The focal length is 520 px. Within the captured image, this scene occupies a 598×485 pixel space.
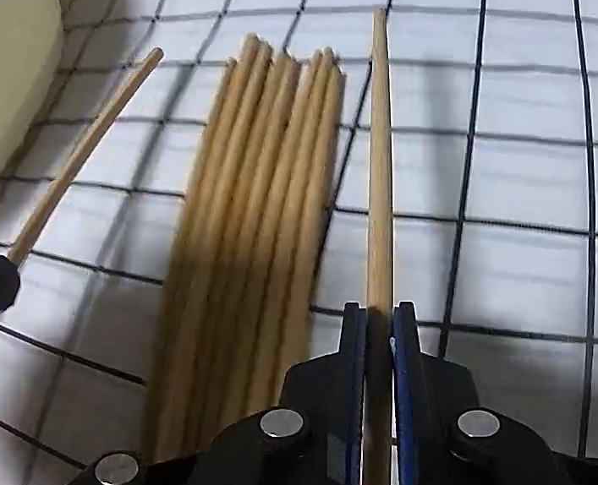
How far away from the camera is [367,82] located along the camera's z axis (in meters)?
0.216

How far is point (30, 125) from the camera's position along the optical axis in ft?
0.901

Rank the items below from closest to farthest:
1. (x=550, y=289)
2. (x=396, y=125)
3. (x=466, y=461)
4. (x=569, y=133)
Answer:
1. (x=466, y=461)
2. (x=550, y=289)
3. (x=569, y=133)
4. (x=396, y=125)

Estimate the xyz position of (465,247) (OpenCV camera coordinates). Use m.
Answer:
(0.056, 0.002, 0.169)

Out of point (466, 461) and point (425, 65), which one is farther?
point (425, 65)

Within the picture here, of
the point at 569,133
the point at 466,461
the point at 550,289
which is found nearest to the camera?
the point at 466,461

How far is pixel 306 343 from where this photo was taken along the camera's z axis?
0.168 m

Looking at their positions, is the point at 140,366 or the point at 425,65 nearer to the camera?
the point at 140,366

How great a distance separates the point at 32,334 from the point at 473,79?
0.216 m

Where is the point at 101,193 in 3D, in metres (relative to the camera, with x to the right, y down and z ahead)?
(-0.092, -0.021, 0.228)

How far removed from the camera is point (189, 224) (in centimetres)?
20.1

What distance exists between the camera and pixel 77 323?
19.8 cm

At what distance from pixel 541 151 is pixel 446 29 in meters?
0.082

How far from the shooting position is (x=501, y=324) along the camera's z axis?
6.03 inches

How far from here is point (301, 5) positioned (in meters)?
0.253

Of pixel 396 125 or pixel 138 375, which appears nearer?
pixel 138 375

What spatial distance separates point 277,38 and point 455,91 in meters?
0.098

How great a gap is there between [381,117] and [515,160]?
0.183 feet

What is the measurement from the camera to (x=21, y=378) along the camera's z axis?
19.2cm

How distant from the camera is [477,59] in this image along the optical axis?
0.206 meters

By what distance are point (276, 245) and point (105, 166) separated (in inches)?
4.14

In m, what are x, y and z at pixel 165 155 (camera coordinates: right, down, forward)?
(-0.061, -0.038, 0.227)
